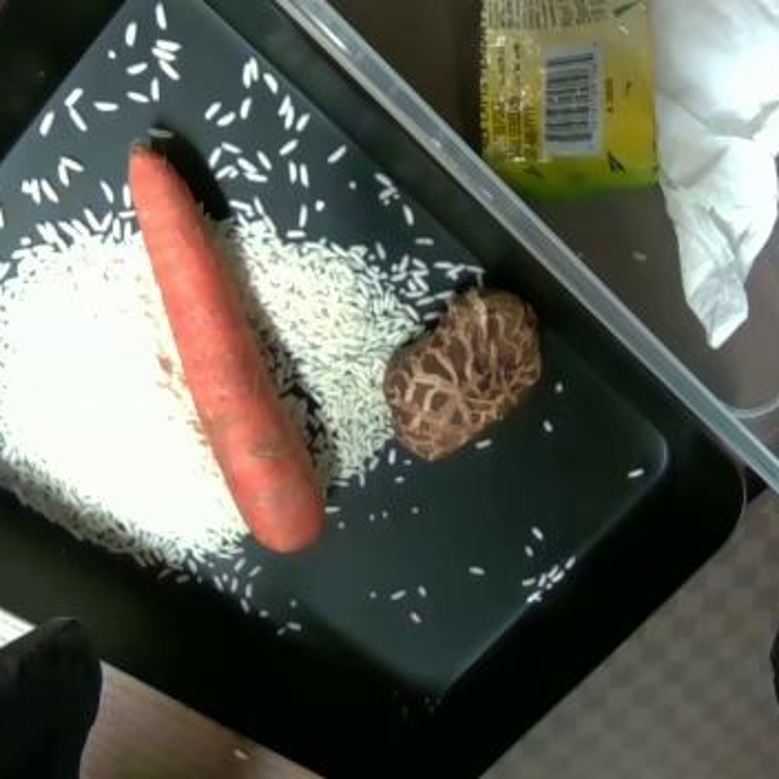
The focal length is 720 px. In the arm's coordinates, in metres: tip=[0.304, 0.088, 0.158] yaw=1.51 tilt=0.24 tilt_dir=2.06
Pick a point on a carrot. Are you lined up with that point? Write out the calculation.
Carrot: pixel (260, 450)
Going straight down, the gripper lands at: (338, 342)
Error right in the image ≈ -0.027 m
Error up in the image ≈ -0.028 m
Image right, in the arm's axes = (cos(yaw), sin(yaw)) = (cos(1.51), sin(1.51)) = (0.061, 0.998)
Image up, in the arm's axes = (-sin(yaw), cos(yaw)) = (-0.998, 0.061)
Move = error right × image right + error up × image up = -0.027 × (0.061, 0.998) + (-0.028) × (-0.998, 0.061) = (0.026, -0.029) m
New position = tip + move = (0.304, 0.088) + (0.026, -0.029) = (0.330, 0.059) m
Distance to move = √(0.026² + (-0.029)²) = 0.039 m
Lined up (within 0.02 m)? 0.039 ≥ 0.02, so no
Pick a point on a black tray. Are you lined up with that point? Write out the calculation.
Black tray: pixel (392, 700)
Going straight down, the gripper lands at: (338, 342)
Error right in the image ≈ 0.017 m
Error up in the image ≈ -0.160 m
Image right, in the arm's axes = (cos(yaw), sin(yaw)) = (cos(1.51), sin(1.51)) = (0.061, 0.998)
Image up, in the arm's axes = (-sin(yaw), cos(yaw)) = (-0.998, 0.061)
Move = error right × image right + error up × image up = 0.017 × (0.061, 0.998) + (-0.160) × (-0.998, 0.061) = (0.161, 0.007) m
New position = tip + move = (0.304, 0.088) + (0.161, 0.007) = (0.465, 0.095) m
Distance to move = √(0.161² + 0.007²) = 0.161 m
Lined up (within 0.02 m)? 0.161 ≥ 0.02, so no
